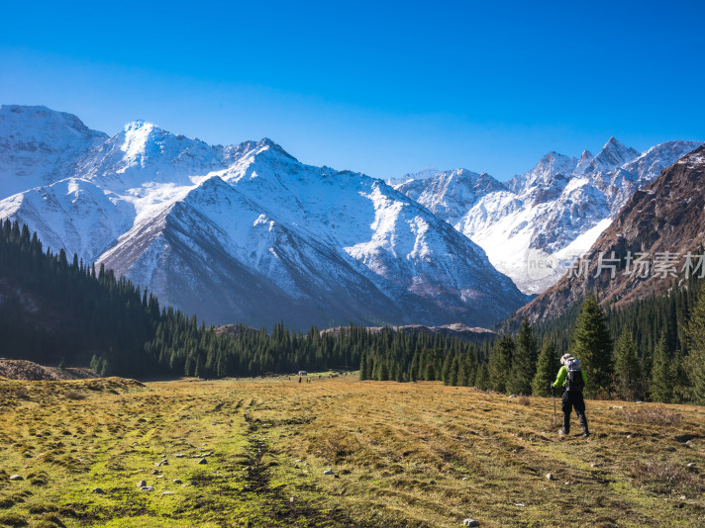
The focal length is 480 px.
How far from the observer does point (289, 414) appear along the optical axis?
33876 mm

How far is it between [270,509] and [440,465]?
6697 millimetres

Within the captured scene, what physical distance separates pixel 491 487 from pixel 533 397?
2323 centimetres

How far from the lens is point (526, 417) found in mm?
25124

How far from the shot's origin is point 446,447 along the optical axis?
63.7 ft

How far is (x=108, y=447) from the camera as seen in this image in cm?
2258

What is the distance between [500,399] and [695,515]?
23.4m

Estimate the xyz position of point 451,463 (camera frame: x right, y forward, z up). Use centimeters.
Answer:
(360, 1760, -732)

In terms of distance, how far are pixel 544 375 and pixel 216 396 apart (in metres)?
38.3

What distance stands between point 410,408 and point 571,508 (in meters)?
19.7

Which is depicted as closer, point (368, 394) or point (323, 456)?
point (323, 456)

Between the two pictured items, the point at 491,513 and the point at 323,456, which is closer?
the point at 491,513

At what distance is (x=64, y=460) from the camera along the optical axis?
19.1m

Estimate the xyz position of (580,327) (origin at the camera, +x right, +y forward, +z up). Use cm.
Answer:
(2741, 5786, -773)

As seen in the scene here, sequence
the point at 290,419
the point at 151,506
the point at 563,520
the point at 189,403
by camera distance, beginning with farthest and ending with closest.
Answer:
1. the point at 189,403
2. the point at 290,419
3. the point at 151,506
4. the point at 563,520

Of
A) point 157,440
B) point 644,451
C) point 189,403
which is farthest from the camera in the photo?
point 189,403

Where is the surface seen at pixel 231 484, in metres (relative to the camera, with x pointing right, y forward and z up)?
(-4.07, 16.10, -7.44)

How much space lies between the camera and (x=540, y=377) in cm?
5855

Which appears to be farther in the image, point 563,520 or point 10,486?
point 10,486

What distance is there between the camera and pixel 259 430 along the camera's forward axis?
28420 millimetres

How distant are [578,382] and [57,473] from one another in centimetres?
2079

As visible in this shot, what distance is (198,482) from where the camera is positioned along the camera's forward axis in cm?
1653

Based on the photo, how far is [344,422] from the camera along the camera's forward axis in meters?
27.1
